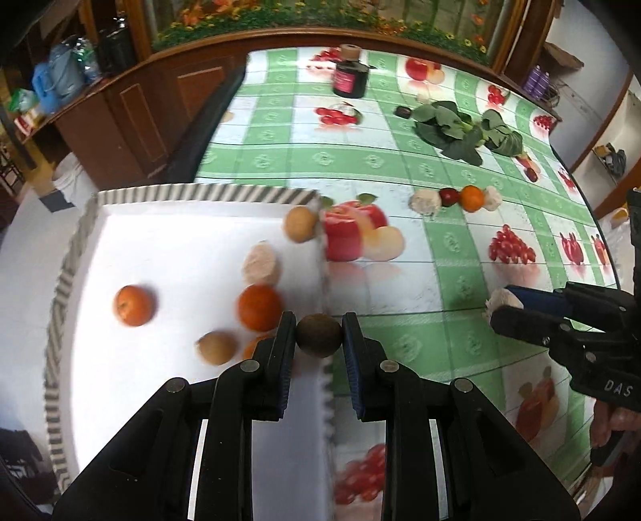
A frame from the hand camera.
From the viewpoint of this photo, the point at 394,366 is seventy-eight millimetres away.
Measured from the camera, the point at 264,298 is one hundred fifty-six millimetres away.
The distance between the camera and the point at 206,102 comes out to three hundred thirty-four millimetres.
